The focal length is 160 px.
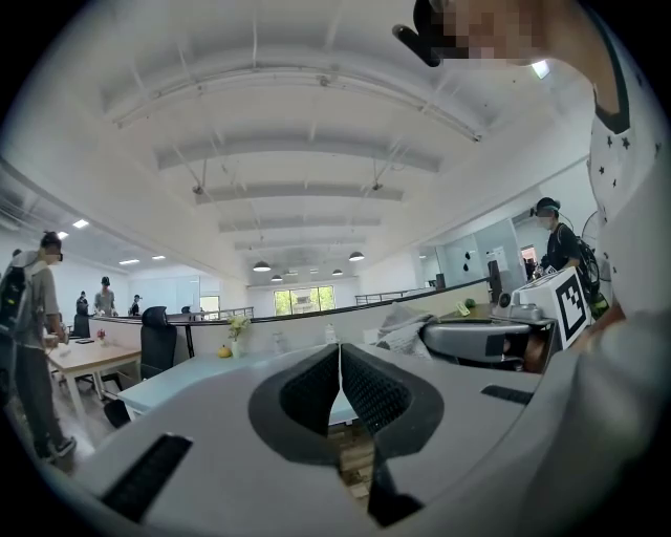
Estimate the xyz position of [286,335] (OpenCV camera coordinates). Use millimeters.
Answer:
(-385, 534, 1146)

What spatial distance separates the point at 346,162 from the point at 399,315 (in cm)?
357.0

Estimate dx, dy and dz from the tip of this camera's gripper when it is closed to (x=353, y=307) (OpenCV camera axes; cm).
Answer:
(14.5, 30.1, 122.3)

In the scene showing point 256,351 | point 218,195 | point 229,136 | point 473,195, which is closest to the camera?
point 256,351

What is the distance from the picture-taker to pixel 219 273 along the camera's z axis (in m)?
4.409

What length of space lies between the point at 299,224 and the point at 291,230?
1.511ft

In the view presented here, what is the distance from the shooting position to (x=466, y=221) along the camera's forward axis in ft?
8.668

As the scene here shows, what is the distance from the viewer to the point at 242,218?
167.93 inches

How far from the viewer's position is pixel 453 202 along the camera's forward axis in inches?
111.51

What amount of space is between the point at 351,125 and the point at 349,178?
145.9 cm

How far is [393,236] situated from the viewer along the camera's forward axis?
5040 millimetres

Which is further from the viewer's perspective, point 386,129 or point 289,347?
point 386,129

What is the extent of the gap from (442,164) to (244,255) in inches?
283.40

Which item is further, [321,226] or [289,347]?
[321,226]

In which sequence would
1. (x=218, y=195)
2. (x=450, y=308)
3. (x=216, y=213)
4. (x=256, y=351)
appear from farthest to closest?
(x=216, y=213)
(x=218, y=195)
(x=450, y=308)
(x=256, y=351)

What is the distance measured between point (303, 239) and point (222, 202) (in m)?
3.217

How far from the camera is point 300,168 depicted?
2.978m

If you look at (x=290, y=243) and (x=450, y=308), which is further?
(x=290, y=243)

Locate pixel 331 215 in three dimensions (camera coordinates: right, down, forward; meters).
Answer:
(-0.142, -1.691, 5.035)

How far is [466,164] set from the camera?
7.668 ft

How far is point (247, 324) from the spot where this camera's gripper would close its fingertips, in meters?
1.169

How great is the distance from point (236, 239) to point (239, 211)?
158.6 cm

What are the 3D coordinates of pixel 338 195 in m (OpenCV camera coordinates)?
(0.050, -1.817, 3.809)

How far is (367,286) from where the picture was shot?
234.81 inches

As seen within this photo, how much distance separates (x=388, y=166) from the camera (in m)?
2.629

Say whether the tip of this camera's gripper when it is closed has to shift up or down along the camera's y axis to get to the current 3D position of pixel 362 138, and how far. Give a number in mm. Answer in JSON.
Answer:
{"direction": "up", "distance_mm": 2346}

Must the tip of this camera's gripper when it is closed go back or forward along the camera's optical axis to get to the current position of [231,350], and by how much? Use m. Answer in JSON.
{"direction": "forward", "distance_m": 0.879}
